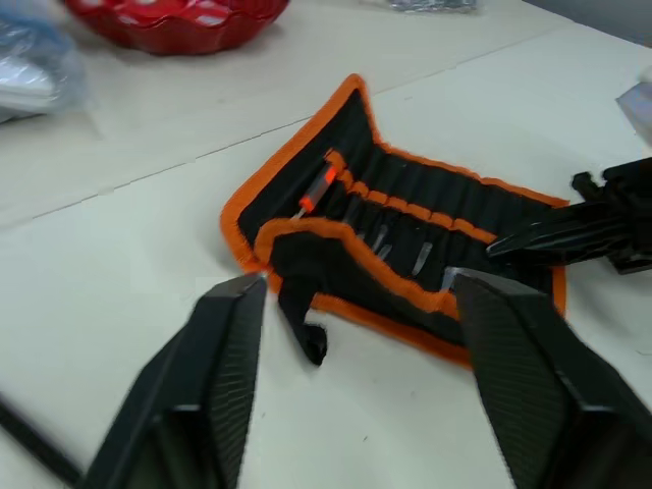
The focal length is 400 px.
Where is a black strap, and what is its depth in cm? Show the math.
Pixel: (297, 292)
Endpoints: (295, 277), (310, 360)
Size in the image = √((310 − 295)² + (360 − 277)²) = 84 px
Physical size ≈ 4.5 cm
Distance from the camera = focal length × physical size ÷ size in the image = 400 × 4.5 ÷ 84 = 21.4 cm
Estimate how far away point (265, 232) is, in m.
0.213
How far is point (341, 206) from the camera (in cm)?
27.2
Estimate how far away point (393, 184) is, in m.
0.294
